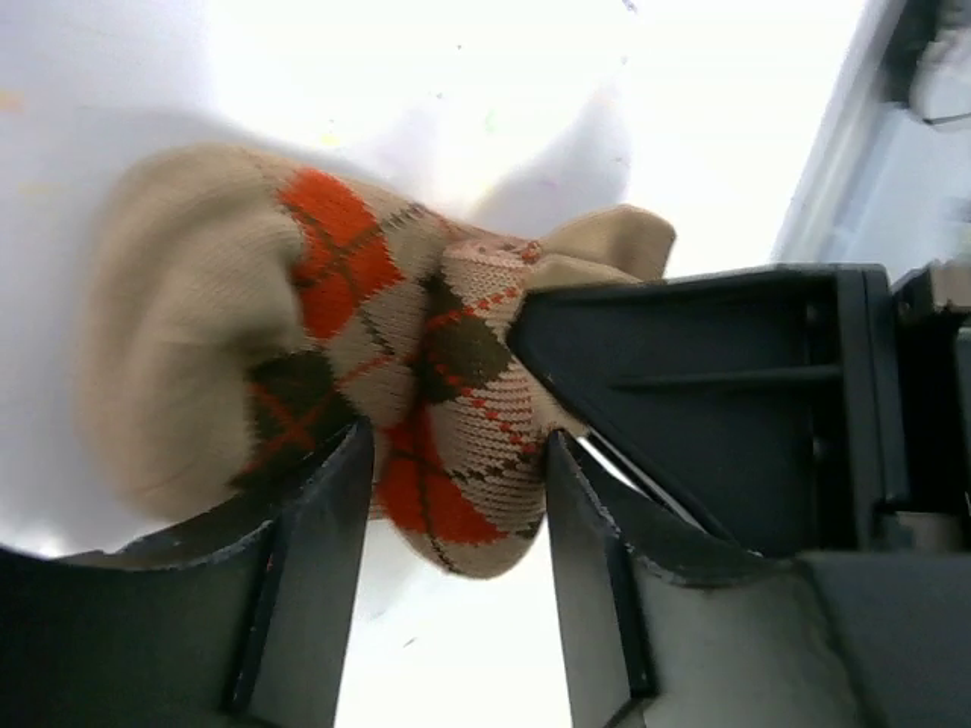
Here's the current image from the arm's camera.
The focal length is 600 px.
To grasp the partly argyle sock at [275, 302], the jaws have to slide left.
